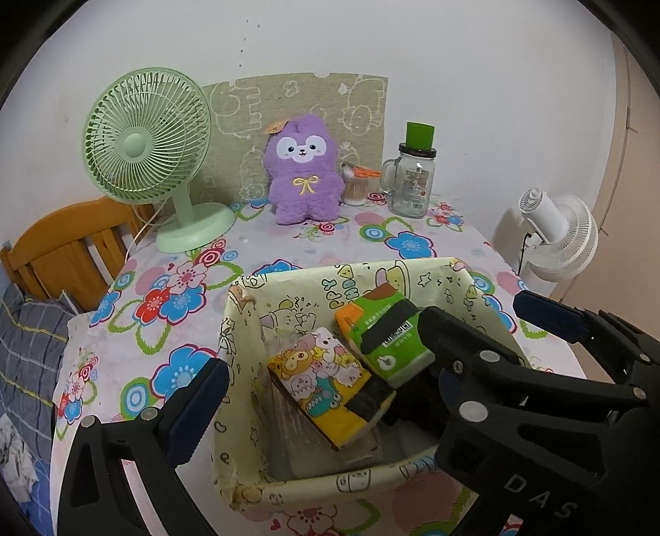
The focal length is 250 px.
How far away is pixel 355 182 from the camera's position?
470 mm

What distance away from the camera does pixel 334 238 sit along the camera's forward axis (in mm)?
409

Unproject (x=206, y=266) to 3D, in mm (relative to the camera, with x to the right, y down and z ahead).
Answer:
(-194, -33, 357)

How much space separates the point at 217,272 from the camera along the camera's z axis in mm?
346

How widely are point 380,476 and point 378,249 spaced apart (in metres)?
0.34

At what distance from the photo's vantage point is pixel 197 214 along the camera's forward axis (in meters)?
0.44

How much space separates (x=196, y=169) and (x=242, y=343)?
0.29 meters

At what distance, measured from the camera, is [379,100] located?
0.42 metres

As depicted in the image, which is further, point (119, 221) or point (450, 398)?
point (119, 221)

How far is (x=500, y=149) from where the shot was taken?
0.51 meters

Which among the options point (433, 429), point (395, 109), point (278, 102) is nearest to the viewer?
point (433, 429)

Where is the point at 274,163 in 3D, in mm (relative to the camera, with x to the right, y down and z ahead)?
(-106, -225, 412)

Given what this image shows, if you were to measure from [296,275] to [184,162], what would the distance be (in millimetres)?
267

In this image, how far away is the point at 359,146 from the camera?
49.3 centimetres

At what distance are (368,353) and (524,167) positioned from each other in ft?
2.64

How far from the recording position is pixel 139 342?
24.7 cm

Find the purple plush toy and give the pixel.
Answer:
[303, 173]

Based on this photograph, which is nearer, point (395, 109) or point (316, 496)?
point (316, 496)
